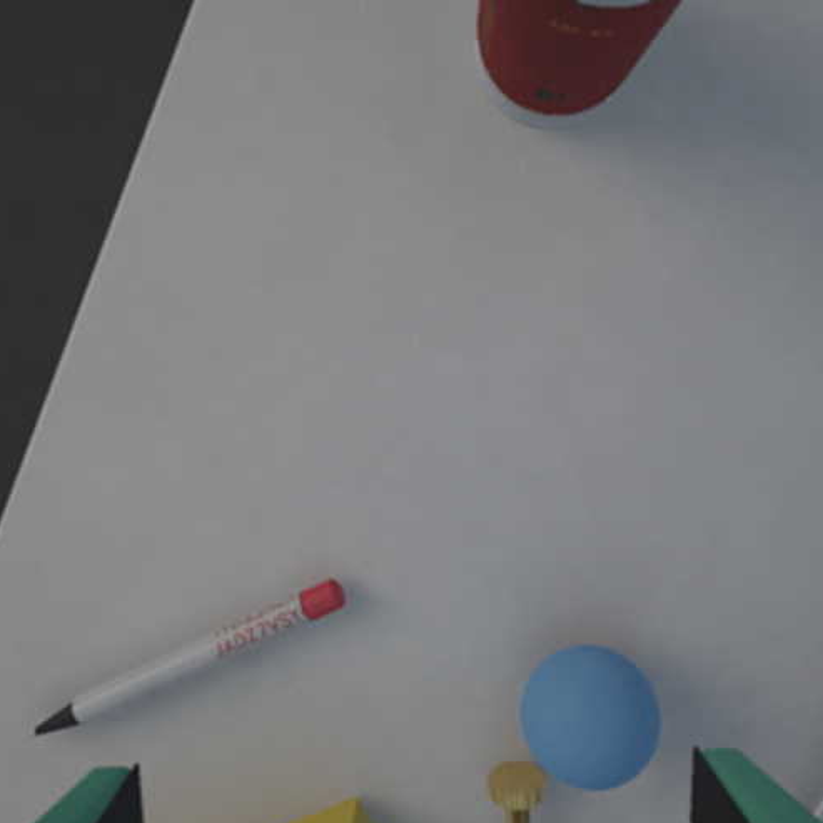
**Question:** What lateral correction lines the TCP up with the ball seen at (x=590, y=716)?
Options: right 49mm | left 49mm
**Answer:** right 49mm

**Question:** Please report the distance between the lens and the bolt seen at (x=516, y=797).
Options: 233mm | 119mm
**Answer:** 233mm

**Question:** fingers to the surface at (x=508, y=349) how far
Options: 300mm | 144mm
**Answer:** 144mm

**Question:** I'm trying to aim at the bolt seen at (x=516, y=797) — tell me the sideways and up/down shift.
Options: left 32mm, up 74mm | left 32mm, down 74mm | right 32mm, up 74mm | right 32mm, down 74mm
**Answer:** right 32mm, down 74mm

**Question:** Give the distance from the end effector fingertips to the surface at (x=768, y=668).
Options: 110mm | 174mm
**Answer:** 174mm

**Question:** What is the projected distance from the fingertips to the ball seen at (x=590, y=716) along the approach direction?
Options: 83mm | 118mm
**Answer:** 83mm

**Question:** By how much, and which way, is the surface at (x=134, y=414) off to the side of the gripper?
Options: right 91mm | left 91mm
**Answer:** left 91mm

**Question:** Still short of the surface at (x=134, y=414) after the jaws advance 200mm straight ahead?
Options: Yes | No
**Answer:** No

